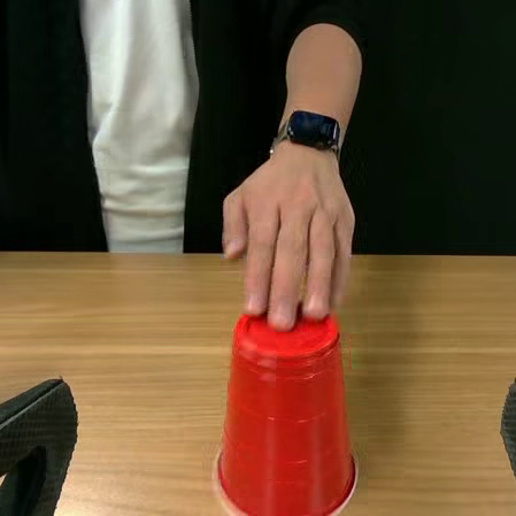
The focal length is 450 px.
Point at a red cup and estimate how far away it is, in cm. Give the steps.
Position in the image: (285, 464)
Endpoints: (226, 416), (345, 416)
Size in pixels = 345 - 226 = 119 px
Physical size: about 7.1 cm
Depth = focal length * physical size / size in pixels = 450 * 7.1 / 119 = 26.8 cm
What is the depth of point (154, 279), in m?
0.570
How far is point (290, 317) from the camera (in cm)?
25.6
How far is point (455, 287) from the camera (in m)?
0.556
